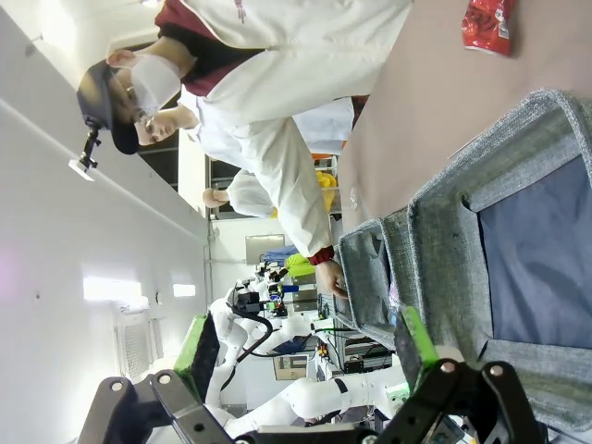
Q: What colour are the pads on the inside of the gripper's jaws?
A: The pads are green.
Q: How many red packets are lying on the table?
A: There is one red packet on the table.
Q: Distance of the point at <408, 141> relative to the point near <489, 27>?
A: 0.34 m
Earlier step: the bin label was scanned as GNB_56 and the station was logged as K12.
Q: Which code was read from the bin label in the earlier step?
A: The bin label was read as GNB_56.
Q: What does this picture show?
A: A sideways view from a gripper shows grey fabric bins and a red packet on a table, with people in white coats and white robot arms in the room beyond.
